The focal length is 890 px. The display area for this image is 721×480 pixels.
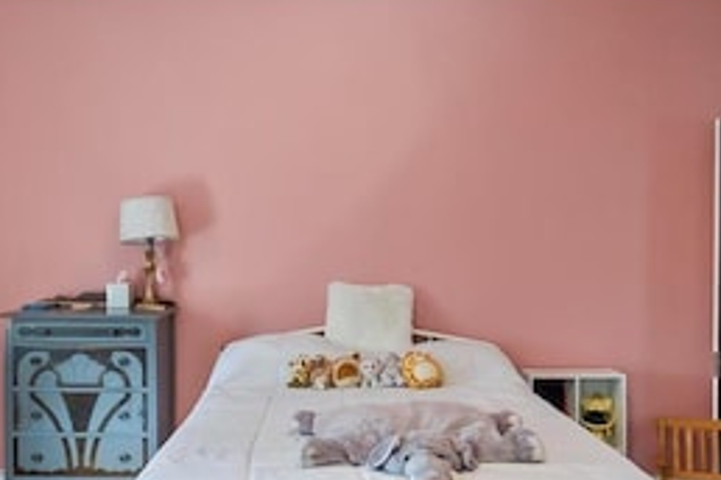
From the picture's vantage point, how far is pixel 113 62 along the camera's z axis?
15.0 ft

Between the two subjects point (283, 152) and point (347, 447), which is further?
point (283, 152)

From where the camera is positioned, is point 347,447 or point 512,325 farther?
point 512,325

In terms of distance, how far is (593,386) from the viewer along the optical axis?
4349 mm

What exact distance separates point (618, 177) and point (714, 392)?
117 cm

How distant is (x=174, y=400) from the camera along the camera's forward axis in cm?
454

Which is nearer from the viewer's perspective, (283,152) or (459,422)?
(459,422)

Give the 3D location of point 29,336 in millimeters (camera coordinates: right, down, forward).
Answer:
(-1483, 440, 4157)

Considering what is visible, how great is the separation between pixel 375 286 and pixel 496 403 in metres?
1.25

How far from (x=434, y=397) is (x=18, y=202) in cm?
244

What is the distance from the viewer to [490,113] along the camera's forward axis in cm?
443

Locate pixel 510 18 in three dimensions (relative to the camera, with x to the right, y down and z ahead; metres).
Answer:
(0.76, -1.11, 4.41)

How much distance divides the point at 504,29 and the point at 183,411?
2513 millimetres

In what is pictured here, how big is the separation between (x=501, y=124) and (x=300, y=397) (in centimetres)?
176

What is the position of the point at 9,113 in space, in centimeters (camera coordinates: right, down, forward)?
(-174, -63, 462)

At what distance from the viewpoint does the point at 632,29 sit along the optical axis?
4.36 metres

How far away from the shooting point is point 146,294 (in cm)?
450

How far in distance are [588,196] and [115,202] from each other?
2.37m

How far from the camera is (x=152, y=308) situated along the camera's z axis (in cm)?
435

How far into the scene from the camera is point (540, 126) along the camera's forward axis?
441 cm

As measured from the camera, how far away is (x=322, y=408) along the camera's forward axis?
315 centimetres
